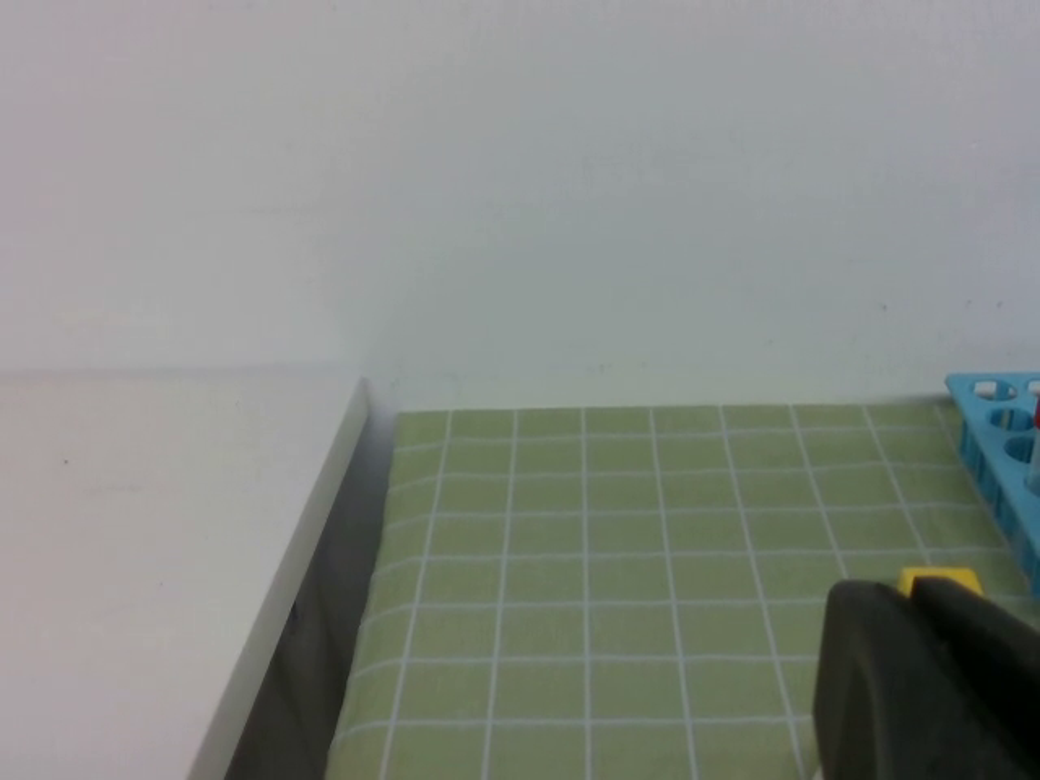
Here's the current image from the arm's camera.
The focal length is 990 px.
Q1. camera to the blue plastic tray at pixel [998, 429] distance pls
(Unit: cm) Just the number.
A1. 60.1

